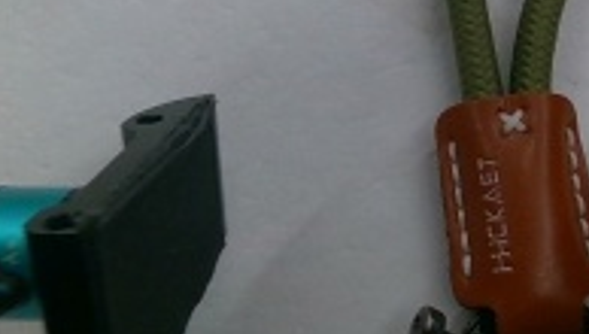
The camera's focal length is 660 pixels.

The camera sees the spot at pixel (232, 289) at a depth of 11.7 cm.
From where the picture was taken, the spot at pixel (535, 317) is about 9.7 cm away.
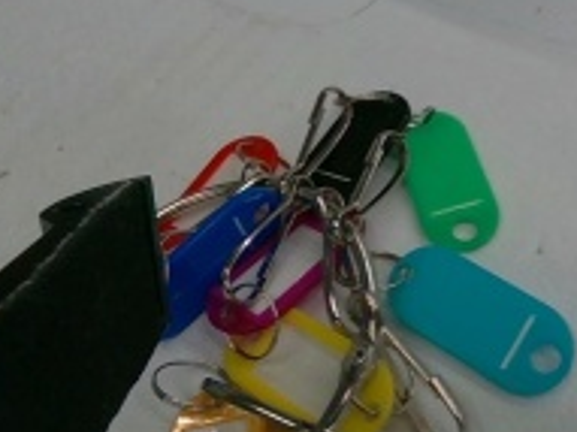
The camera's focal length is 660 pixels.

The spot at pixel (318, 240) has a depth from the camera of 17.8 cm.
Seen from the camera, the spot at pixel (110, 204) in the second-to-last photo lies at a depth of 7.0 cm.
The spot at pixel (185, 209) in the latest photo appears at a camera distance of 19.2 cm.
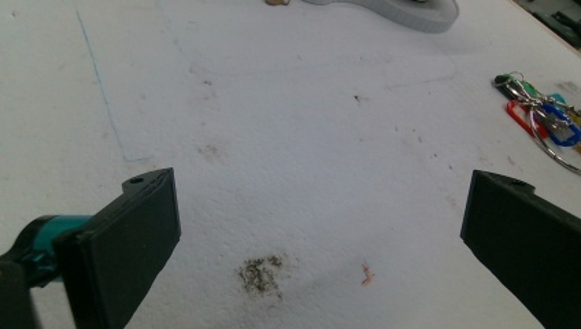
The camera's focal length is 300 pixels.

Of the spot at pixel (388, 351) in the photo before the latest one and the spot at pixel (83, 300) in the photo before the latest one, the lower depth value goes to the spot at pixel (83, 300) in the photo before the latest one.
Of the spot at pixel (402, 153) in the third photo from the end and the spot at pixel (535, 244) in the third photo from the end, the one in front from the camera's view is the spot at pixel (535, 244) in the third photo from the end.
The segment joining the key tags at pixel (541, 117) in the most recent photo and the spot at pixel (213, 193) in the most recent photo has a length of 32.6 cm.
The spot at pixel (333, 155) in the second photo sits 18.4 cm from the camera.
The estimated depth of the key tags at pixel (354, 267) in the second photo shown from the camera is 15.7 cm.
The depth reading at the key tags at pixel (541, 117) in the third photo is 29.2 cm.
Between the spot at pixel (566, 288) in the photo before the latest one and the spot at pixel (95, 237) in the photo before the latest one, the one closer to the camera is the spot at pixel (95, 237) in the photo before the latest one.
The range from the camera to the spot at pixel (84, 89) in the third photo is 16.8 cm.
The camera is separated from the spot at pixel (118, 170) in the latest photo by 14.8 cm.
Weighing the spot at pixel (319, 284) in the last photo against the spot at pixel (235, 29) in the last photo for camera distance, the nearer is the spot at pixel (319, 284) in the last photo.
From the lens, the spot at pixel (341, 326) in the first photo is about 11.4 cm away.
